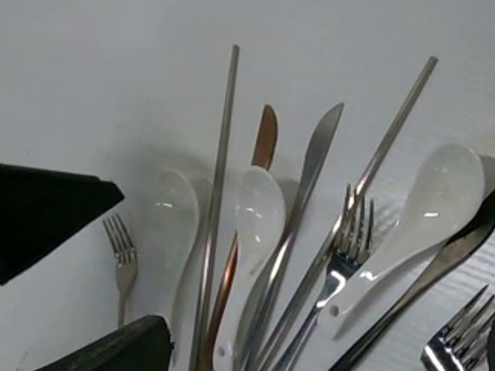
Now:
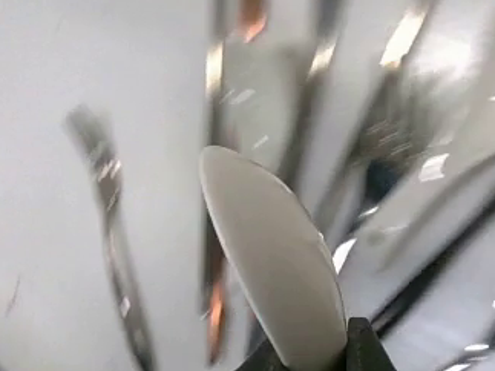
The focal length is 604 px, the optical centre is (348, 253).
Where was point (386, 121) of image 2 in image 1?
[354, 226]
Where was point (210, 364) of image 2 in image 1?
out of view
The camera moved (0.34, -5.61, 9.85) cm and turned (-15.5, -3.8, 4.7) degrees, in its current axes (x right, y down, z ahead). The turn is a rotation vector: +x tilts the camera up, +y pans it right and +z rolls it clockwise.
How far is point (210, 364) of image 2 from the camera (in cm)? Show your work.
In image 1: out of view, so can't triangulate
Depth: about 32.2 cm
